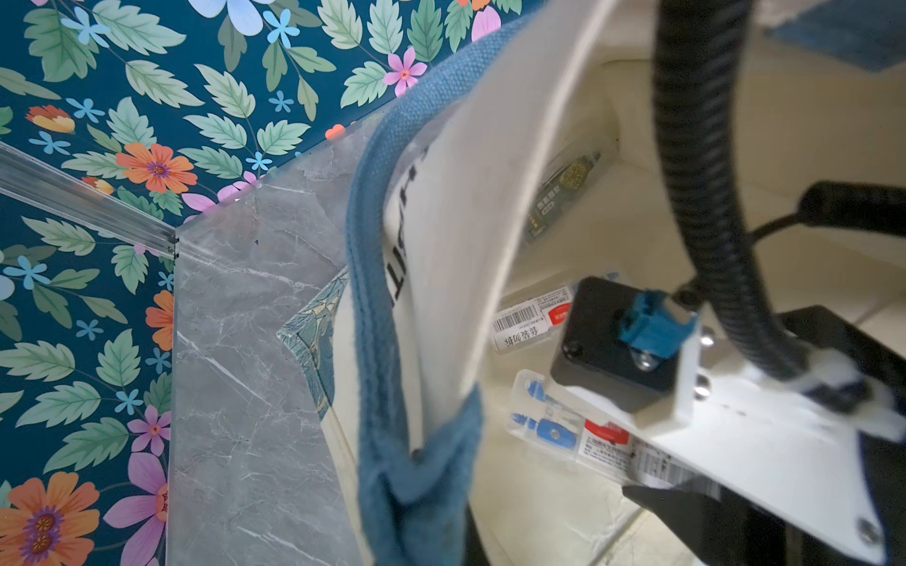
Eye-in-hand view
Operator: Along the viewing direction, how far away is the blue strap seen at x=413, y=494 (mm)? Roughly is fine. Say it as you would aloud.
Robot: sixty-four millimetres
